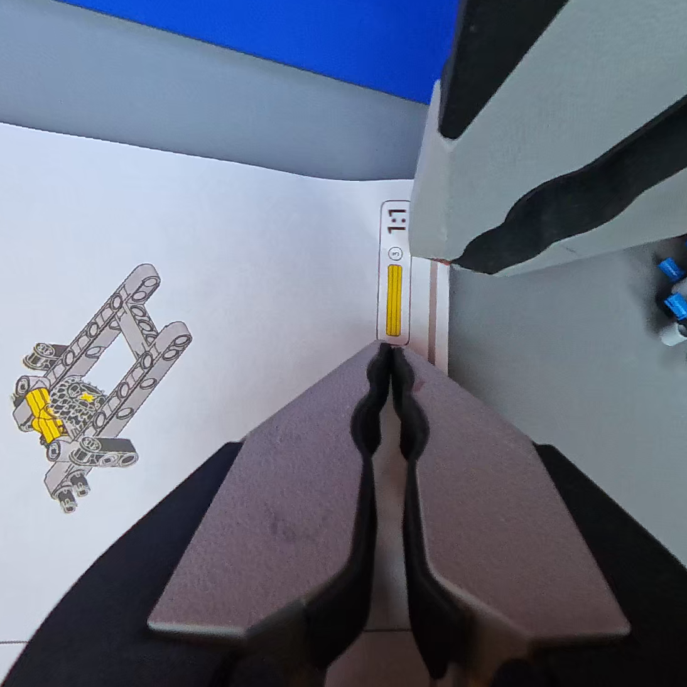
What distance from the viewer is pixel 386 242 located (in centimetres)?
16.7

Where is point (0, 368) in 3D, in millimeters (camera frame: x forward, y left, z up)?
(139, 86, -8)

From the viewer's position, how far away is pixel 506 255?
12.7cm

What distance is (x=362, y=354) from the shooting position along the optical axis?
12.6cm

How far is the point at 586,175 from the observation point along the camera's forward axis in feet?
0.35

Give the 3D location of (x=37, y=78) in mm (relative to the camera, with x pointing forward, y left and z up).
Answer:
(173, 89, 77)

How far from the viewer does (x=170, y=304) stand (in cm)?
15.1

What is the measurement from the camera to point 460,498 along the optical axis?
3.15 inches

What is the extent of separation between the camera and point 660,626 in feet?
0.19

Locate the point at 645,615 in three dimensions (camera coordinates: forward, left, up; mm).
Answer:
(59, -40, -36)

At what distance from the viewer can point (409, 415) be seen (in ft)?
0.35

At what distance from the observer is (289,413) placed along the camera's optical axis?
0.10 meters
